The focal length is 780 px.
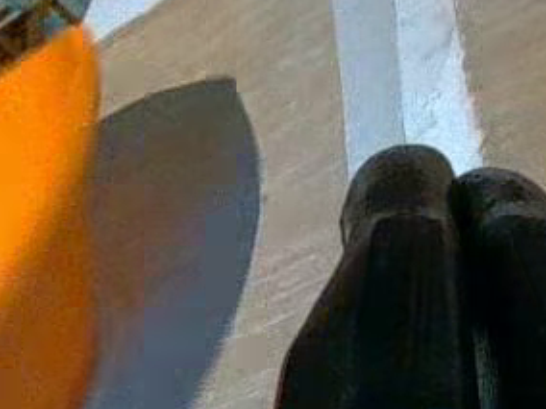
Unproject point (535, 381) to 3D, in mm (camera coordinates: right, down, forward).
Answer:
(21, 14, 61)

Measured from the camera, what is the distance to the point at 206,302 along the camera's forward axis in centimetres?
18.4

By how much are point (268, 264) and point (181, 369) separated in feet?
0.09

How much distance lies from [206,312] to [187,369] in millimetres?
14

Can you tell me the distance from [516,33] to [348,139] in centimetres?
4.6

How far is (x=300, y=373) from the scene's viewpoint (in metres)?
0.07

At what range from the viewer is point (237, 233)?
19.3cm

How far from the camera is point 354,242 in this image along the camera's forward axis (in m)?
0.08

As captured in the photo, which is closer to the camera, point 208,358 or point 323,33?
point 208,358

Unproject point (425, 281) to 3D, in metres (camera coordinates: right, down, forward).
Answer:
(0.013, 0.007, 0.066)

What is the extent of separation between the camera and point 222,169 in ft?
0.70

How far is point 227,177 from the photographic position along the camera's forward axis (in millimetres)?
211

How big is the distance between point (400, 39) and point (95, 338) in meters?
0.11

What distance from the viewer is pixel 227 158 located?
21.7 cm

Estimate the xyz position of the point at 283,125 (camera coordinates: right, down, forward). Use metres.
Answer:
(0.003, -0.021, 0.208)

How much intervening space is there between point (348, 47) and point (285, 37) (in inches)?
1.31

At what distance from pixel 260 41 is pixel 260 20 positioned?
0.042ft

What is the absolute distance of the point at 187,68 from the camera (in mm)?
270

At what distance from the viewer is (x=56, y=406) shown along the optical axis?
18.8cm
